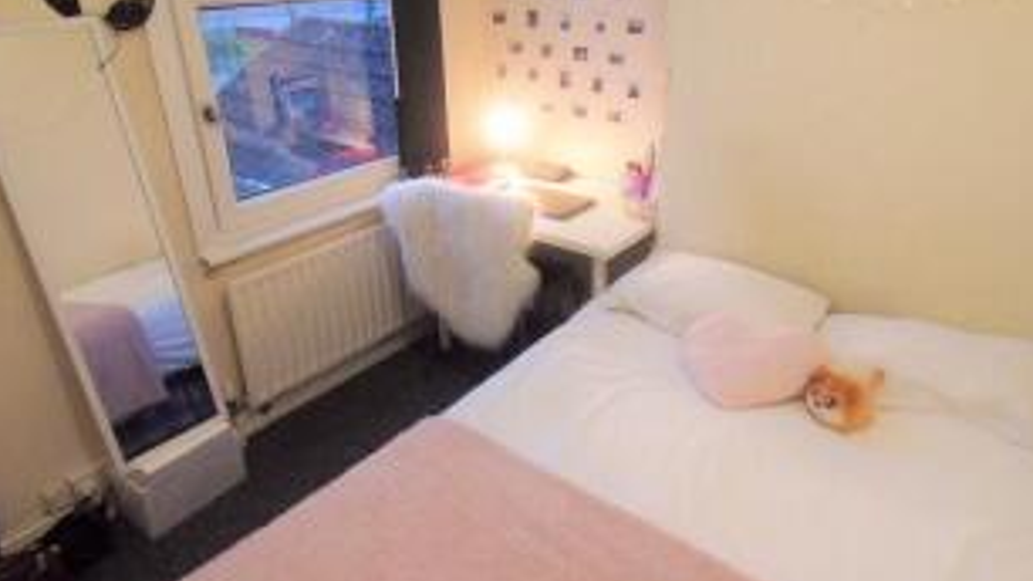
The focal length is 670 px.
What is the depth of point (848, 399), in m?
1.598
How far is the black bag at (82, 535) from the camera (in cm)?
201.4
